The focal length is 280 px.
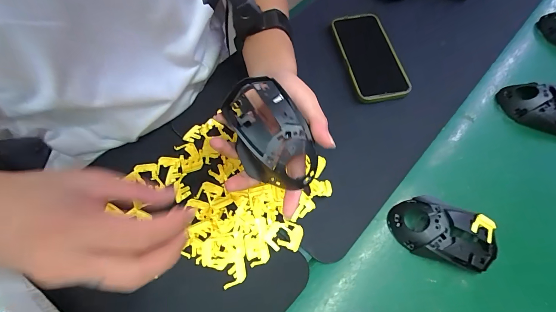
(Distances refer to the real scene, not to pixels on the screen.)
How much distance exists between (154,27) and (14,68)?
119mm

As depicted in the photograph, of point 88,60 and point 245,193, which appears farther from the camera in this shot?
point 245,193

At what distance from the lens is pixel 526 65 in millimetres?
919

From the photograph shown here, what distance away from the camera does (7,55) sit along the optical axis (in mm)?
200

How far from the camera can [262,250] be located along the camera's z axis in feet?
1.036

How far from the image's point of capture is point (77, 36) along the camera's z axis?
229 mm

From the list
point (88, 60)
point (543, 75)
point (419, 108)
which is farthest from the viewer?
point (543, 75)

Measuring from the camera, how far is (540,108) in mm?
389

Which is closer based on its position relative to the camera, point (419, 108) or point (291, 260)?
point (291, 260)

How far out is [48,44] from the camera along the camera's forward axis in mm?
214

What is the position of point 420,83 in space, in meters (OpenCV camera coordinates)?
(0.212, -0.108, 0.423)

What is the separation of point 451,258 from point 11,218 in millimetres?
392

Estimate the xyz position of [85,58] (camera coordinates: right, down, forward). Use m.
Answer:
(-0.167, -0.085, 0.246)

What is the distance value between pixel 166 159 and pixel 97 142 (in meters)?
0.097

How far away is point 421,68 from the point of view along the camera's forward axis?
438 millimetres

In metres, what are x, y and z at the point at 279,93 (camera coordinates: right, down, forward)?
(0.001, -0.060, 0.271)

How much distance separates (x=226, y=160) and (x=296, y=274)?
16.0 cm

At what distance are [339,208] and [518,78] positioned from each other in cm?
100.0

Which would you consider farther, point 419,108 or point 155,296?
point 419,108

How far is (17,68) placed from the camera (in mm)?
214

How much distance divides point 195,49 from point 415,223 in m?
0.344

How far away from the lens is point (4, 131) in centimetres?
30.4

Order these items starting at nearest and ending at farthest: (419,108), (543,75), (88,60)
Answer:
(88,60), (419,108), (543,75)
